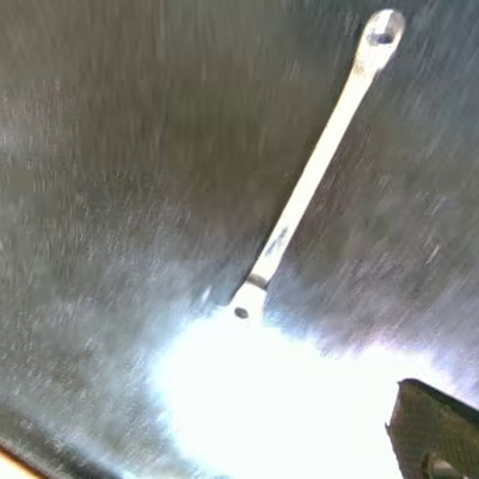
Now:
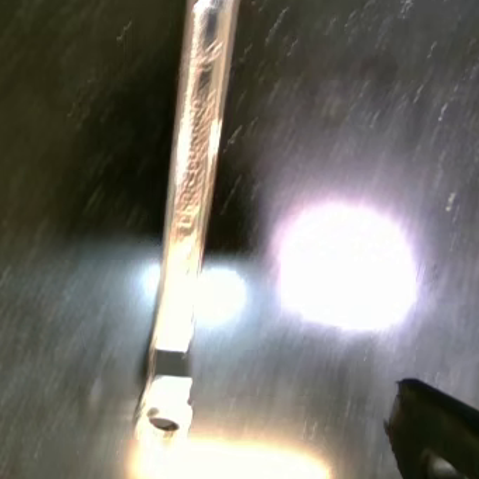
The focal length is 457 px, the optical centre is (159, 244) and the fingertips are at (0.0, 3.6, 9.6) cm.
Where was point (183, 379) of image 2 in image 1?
[262, 292]
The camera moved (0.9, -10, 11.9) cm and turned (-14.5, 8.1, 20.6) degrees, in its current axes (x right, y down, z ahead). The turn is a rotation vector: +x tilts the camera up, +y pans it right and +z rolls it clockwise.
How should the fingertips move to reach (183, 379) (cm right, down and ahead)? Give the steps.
Match in image 1: (262, 292)
Lens distortion: small
With the camera's turn undone = (262, 292) rotated by (14.5, -8.1, -20.6) degrees = (187, 150)
Disparity in y = 150 - 379 = -229 px
Pixels from centre = 150 - 244 = -94 px
Depth = (focal length · move down - pixels from centre · move ahead) / disparity = (457 · (-10) - (-94) · 11.9) / (-229) = (-4570 - (-1118.6)) / (-229) = -3451.4 / (-229) = 15.1 cm
Right of the camera = (x - centre x) · depth / focal length = (183 - 159) · 15.1 / 457 = 0.8 cm
Down from the camera = (y - centre y) · depth / focal length = (379 - 244) · 15.1 / 457 = 4.5 cm
Offset = (right, down, depth) - fingertips = (0.8, 4.5, 15.1) - (0.0, 3.6, 9.6) = (0.8, 0.9, 5.5) cm
Would the fingertips close on that exact spot? no
